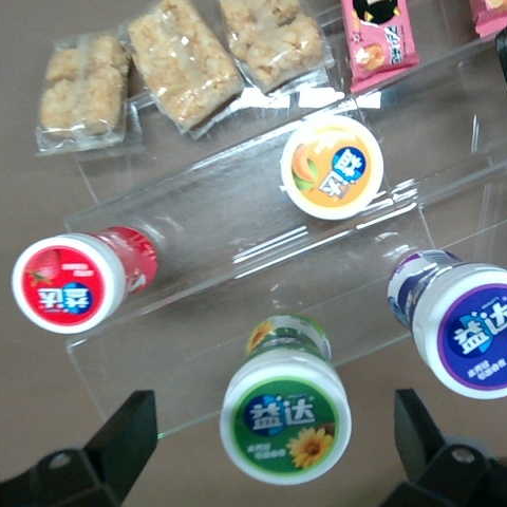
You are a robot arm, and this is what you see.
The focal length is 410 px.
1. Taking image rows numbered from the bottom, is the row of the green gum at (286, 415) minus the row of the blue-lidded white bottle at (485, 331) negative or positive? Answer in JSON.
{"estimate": "negative"}
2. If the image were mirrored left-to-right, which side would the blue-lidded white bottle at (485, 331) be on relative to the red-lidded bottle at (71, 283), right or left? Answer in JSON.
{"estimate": "left"}
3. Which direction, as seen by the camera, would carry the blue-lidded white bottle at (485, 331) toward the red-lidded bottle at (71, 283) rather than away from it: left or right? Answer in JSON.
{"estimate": "left"}
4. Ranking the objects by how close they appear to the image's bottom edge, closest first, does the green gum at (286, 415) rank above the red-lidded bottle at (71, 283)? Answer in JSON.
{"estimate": "yes"}
